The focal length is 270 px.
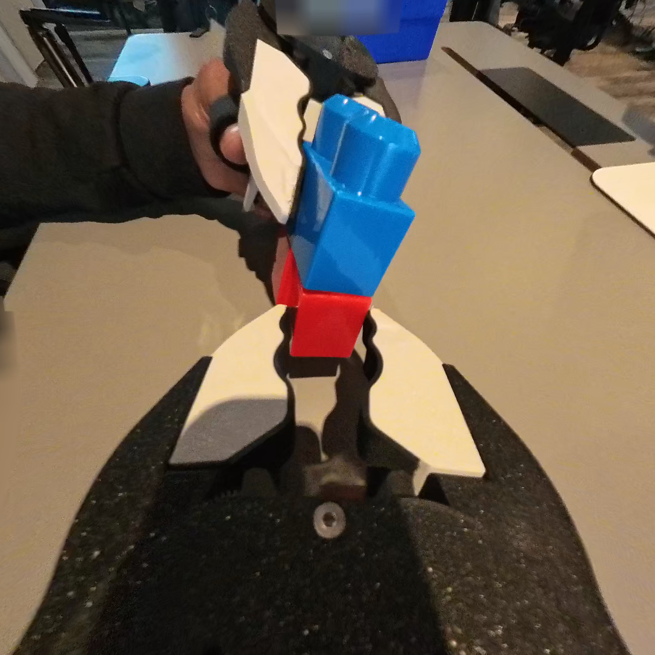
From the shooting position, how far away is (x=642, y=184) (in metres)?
0.300

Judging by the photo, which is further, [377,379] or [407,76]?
[407,76]

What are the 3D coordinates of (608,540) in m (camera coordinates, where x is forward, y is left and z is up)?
(0.142, -0.145, -0.110)

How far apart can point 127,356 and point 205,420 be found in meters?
0.159

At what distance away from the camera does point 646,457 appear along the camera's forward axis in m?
0.163

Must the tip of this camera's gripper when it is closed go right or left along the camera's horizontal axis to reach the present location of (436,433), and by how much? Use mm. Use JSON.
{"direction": "right", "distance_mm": 27}

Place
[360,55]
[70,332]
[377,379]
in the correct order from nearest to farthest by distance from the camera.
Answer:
[377,379] → [360,55] → [70,332]

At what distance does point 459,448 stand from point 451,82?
1.952ft

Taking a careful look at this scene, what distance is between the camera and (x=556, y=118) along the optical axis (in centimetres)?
38.5

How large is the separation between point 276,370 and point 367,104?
0.161 m

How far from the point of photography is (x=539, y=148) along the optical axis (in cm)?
34.4

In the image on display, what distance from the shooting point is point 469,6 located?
230.8 centimetres

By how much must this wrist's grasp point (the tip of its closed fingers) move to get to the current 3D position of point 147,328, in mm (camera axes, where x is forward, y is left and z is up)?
(57, 130, -12)

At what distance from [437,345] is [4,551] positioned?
0.864 ft

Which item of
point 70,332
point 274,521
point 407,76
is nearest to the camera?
point 274,521

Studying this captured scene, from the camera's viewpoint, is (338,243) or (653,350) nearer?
(338,243)

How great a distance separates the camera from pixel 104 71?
2.428 metres

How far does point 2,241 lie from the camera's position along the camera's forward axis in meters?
0.256

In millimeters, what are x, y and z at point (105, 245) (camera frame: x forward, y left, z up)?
(241, 195, 72)

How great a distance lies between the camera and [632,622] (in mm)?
126

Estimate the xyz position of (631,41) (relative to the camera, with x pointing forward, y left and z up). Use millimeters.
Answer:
(3141, -3480, 3265)

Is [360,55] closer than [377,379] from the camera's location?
No

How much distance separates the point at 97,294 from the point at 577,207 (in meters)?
0.454

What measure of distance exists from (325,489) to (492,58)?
744mm

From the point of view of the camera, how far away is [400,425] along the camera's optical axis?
69 mm

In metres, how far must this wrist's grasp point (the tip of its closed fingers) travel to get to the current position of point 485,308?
0.145

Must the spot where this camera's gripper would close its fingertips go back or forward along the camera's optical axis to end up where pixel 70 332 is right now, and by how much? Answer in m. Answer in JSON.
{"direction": "forward", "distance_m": 0.053}
